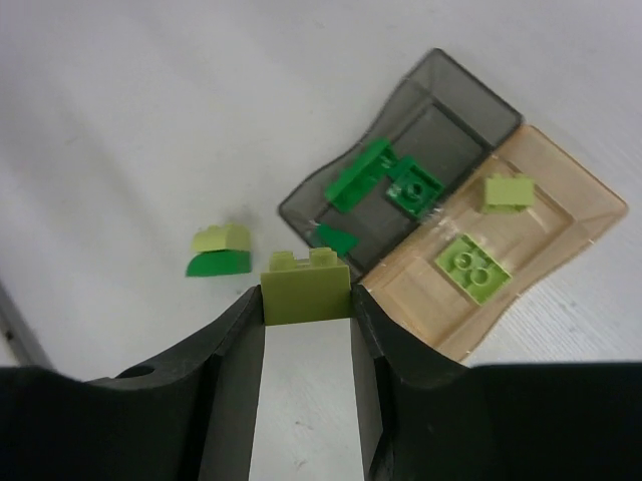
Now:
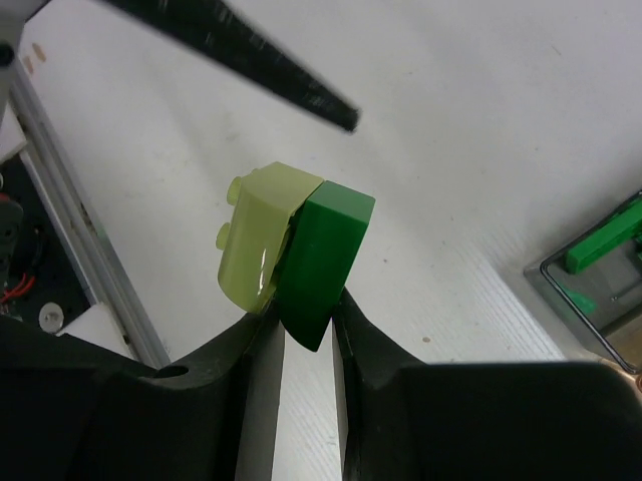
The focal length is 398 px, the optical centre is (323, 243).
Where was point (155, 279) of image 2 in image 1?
[22, 276]
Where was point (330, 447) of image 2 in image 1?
hidden
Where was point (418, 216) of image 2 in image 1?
[223, 187]
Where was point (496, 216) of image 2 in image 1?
[283, 177]
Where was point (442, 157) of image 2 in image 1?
[237, 132]
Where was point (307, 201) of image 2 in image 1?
moved
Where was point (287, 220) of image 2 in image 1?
moved
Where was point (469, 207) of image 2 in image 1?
[262, 172]
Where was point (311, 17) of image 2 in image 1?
[123, 25]
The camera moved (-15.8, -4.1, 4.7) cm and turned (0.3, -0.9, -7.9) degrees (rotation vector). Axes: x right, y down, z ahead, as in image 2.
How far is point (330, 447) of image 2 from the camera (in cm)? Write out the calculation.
In image 1: hidden, so can't triangulate
Depth ~ 32.3 cm
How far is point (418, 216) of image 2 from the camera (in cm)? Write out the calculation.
In image 1: (223, 187)
Lens distortion: small
Corrected for the turn = (223, 187) rotated by (-0.3, 0.9, 7.9) degrees = (238, 177)
Disparity in x = 238 - 418 = -180 px
Pixels from centre = 238 - 323 = -85 px
Depth = (focal length * move right - pixels from centre * move ahead) / disparity = (398 * (-15.8) - (-85) * 4.7) / (-180) = (-6288.4 - (-399.5)) / (-180) = -5888.9 / (-180) = 32.7 cm
